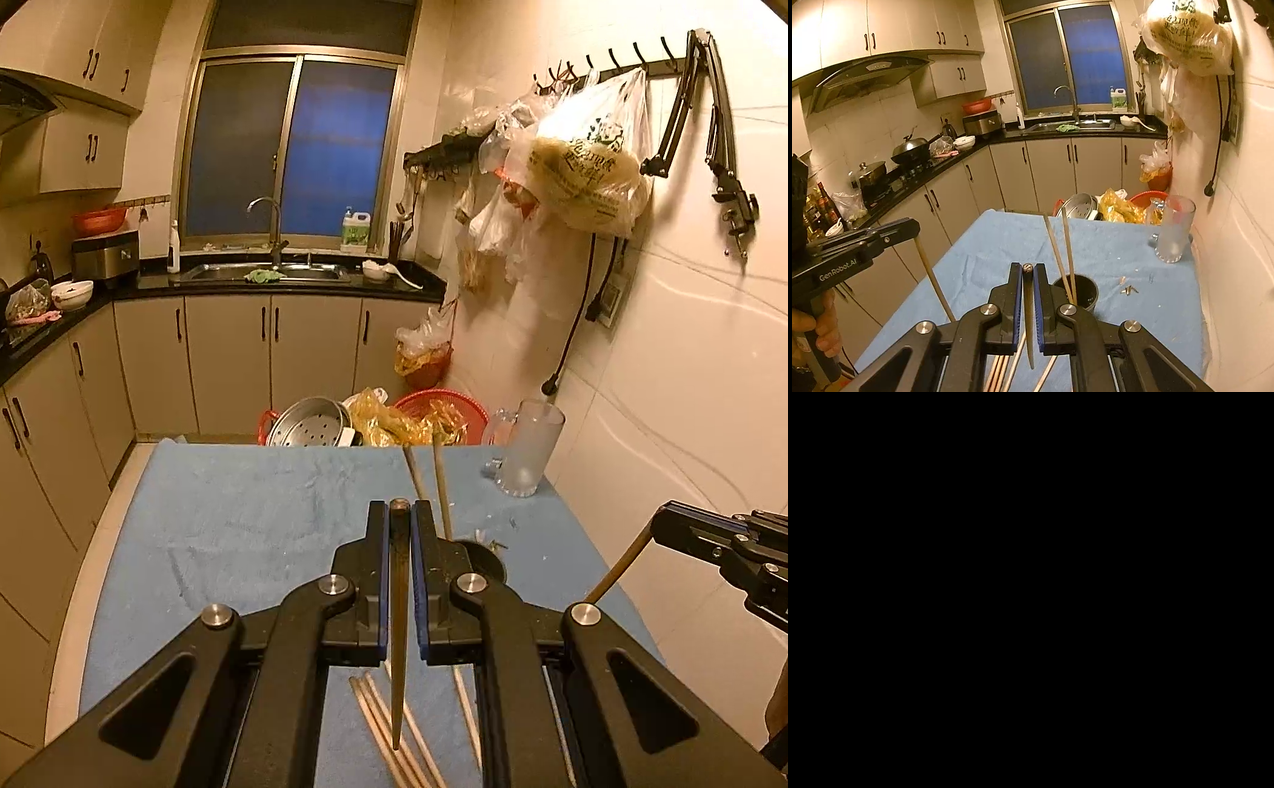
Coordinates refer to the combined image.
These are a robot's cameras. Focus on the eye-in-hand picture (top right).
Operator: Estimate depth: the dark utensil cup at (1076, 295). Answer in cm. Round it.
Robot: 34 centimetres
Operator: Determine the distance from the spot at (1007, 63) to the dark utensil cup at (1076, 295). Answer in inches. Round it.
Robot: 85 inches
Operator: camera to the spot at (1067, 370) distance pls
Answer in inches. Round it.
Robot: 10 inches
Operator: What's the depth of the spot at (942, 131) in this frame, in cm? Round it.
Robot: 184 centimetres
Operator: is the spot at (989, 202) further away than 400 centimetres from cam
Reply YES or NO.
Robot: NO
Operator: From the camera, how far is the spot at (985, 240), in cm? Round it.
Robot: 62 centimetres
